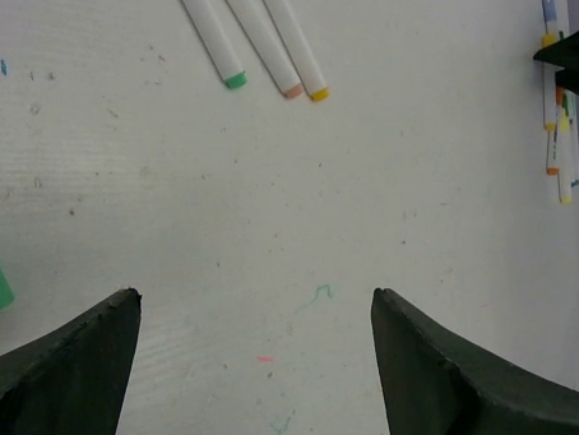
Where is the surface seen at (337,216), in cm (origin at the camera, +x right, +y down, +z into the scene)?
(3.2, -0.1, 33.3)

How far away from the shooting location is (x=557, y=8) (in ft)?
2.183

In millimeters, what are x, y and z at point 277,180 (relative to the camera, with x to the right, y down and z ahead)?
(-7, -22, 296)

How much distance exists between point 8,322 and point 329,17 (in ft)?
0.872

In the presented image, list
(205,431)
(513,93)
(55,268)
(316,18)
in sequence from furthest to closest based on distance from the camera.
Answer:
(513,93) > (316,18) > (205,431) > (55,268)

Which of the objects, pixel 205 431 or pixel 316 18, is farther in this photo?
pixel 316 18

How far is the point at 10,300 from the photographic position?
0.188 meters

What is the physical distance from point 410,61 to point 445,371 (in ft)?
1.182

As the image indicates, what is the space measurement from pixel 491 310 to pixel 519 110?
0.232 meters

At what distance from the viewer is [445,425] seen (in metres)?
0.087

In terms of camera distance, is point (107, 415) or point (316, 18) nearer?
point (107, 415)

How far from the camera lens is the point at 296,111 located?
12.21 inches

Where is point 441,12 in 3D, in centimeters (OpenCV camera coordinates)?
(13.8, -18.5, 44.4)

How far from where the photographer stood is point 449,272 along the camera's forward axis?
1.421 ft

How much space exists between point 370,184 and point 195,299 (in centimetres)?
16.3

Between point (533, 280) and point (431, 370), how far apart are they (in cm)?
53.5

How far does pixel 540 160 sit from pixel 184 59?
49.1 centimetres

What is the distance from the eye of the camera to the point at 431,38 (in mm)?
429

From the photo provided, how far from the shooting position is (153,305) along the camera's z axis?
23.8 cm

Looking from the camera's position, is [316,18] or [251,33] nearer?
[251,33]

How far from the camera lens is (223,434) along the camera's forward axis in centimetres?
26.2

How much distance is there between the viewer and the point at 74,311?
0.696 feet

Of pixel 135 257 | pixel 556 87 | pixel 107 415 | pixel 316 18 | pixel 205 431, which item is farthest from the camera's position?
pixel 556 87
